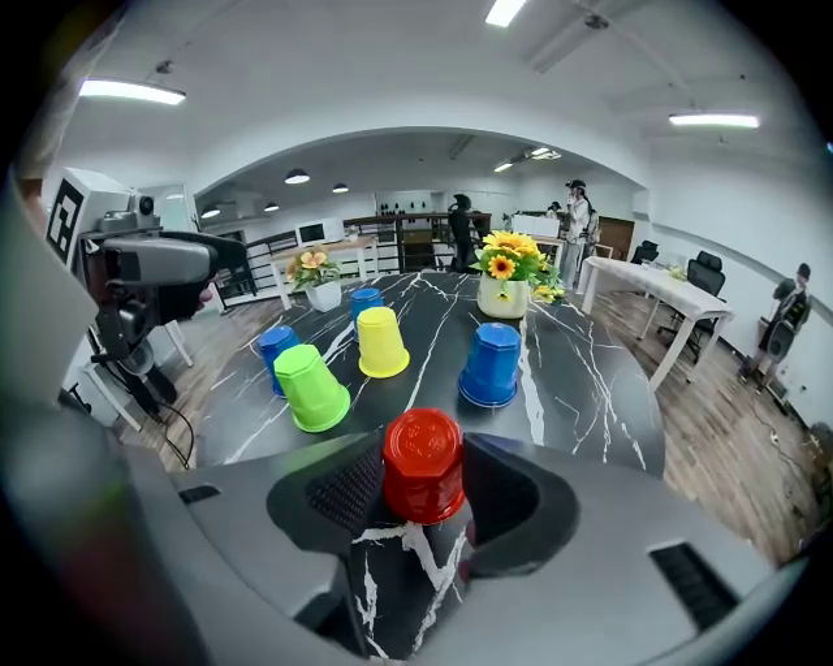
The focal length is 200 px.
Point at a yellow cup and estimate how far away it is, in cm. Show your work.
Pixel: (385, 357)
Opposite edges: (381, 307), (385, 376)
Apparent size = sqrt((385 - 381)^2 + (376 - 307)^2) = 69 px
Physical size: about 9.3 cm
Distance from the camera = focal length * physical size / apparent size = 200 * 9.3 / 69 = 27.0 cm
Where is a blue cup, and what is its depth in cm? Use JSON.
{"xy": [487, 383], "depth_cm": 20.6}
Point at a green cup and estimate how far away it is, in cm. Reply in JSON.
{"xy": [319, 401], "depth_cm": 18.5}
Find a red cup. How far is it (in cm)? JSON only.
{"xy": [423, 442], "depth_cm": 10.7}
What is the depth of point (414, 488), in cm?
9.8
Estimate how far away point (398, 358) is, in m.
0.270
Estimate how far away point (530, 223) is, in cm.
223.8
